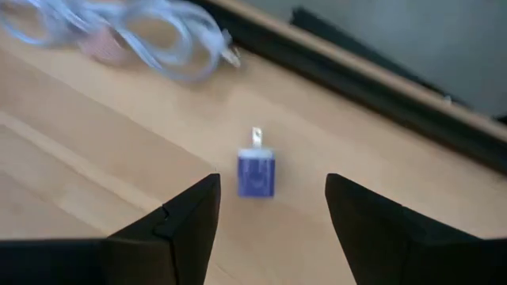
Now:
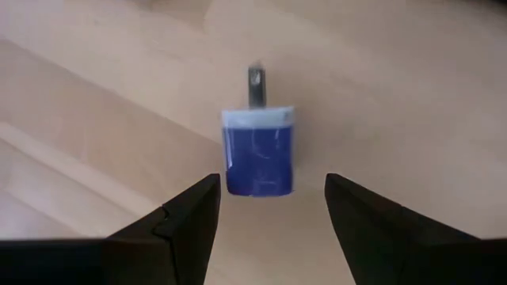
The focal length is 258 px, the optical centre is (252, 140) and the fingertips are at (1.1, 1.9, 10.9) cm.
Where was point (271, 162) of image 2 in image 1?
[263, 177]
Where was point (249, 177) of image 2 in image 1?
[249, 185]
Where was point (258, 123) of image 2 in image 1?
[258, 155]
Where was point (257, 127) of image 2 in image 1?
[257, 157]
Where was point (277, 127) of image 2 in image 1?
[268, 158]
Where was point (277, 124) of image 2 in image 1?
[268, 156]
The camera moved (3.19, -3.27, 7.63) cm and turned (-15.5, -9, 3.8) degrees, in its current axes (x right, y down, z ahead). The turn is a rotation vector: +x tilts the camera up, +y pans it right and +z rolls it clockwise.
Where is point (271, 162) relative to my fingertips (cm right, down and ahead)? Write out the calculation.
Same point in image 1: (263, 177)
Lens distortion: small
Without the rotation = (263, 177) rotated by (15.5, 9, -3.8) degrees = (305, 105)
Parallax in y = 105 - 162 = -57 px
Pixels from centre = 105 - 140 = -35 px
Depth = (focal length * move down - pixels from centre * move ahead) / parallax = (258 * (-3.27) - (-35) * 7.63) / (-57) = (-843.66 - (-267.05)) / (-57) = -576.61 / (-57) = 10.1 cm
Right of the camera = (x - centre x) * depth / focal length = (271 - 252) * 10.1 / 258 = 0.7 cm
Down from the camera = (y - centre y) * depth / focal length = (162 - 140) * 10.1 / 258 = 0.9 cm
From the fingertips = (right, down, depth) - fingertips = (0.7, 0.9, 10.1) - (1.1, 1.9, 10.9) = (-0.4, -1.0, -0.8) cm
Is that point where the fingertips would close? maybe
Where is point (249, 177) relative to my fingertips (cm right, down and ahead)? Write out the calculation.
Same point in image 1: (249, 185)
Lens distortion: small
Without the rotation = (249, 185) rotated by (15.5, 9, -3.8) degrees = (291, 113)
Parallax in y = 113 - 177 = -64 px
Pixels from centre = 113 - 140 = -27 px
Depth = (focal length * move down - pixels from centre * move ahead) / parallax = (258 * (-3.27) - (-27) * 7.63) / (-64) = (-843.66 - (-206.01)) / (-64) = -637.65 / (-64) = 10.0 cm
Right of the camera = (x - centre x) * depth / focal length = (249 - 252) * 10.0 / 258 = -0.1 cm
Down from the camera = (y - centre y) * depth / focal length = (177 - 140) * 10.0 / 258 = 1.4 cm
From the fingertips = (right, down, depth) - fingertips = (-0.1, 1.4, 10.0) - (1.1, 1.9, 10.9) = (-1.2, -0.5, -0.9) cm
Is that point where the fingertips would close? yes
